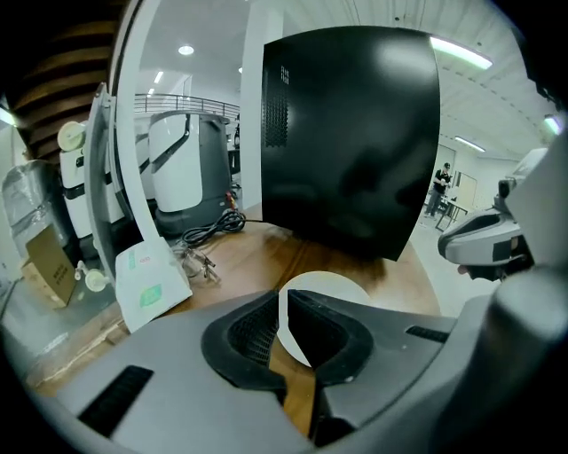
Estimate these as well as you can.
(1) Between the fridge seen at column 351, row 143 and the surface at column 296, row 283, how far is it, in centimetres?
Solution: ~27.8 centimetres.
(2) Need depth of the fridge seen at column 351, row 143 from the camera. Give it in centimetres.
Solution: ~21.8 centimetres.
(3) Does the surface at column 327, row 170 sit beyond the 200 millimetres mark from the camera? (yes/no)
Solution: Yes.
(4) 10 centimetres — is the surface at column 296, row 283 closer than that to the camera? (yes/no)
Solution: No.
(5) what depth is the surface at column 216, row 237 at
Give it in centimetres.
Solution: ~34.6 centimetres.
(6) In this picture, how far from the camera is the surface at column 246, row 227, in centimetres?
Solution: ~40.5 centimetres.
